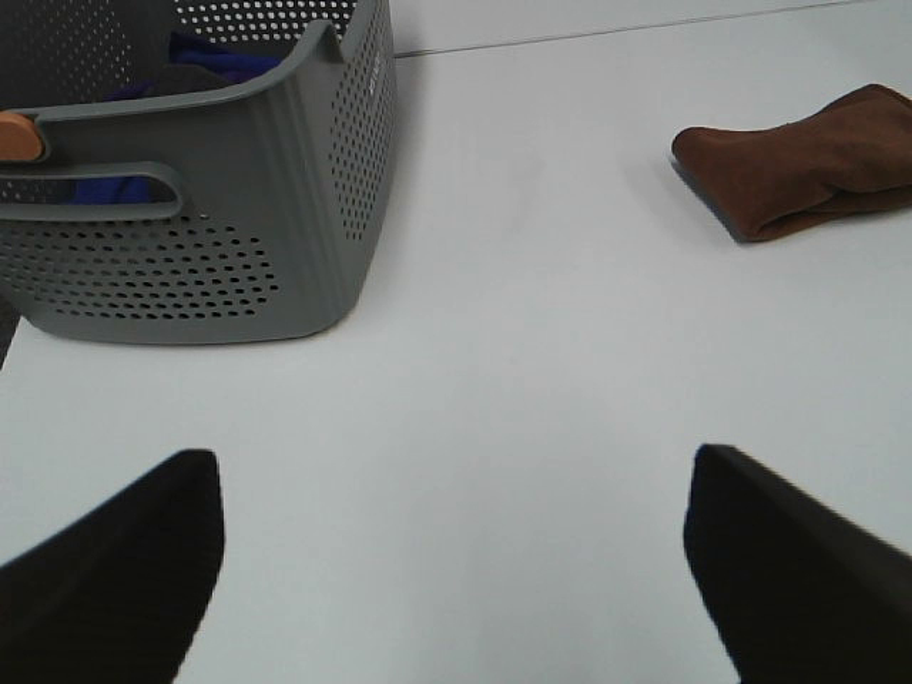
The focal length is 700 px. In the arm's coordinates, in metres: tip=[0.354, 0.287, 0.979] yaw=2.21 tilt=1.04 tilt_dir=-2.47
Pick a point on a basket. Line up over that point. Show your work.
Basket: at (254, 241)
Going straight down, the gripper lands: below the picture
Offset right in the picture ≈ -0.117 m
Offset up in the picture ≈ 0.228 m
Picture right, in the arm's axes = (cos(yaw), sin(yaw)) = (cos(2.21), sin(2.21)) = (-0.597, 0.803)
Picture up, in the arm's axes = (-sin(yaw), cos(yaw)) = (-0.803, -0.597)
Move = offset right × picture right + offset up × picture up = -0.117 × (-0.597, 0.803) + 0.228 × (-0.803, -0.597) = (-0.113, -0.230) m
New position = tip + move = (0.354, 0.287) + (-0.113, -0.230) = (0.241, 0.057) m
Length of the move = √((-0.113)² + (-0.230)²) = 0.256 m
Lined up to begin with (within 0.02 m)? 0.256 ≥ 0.02, so no
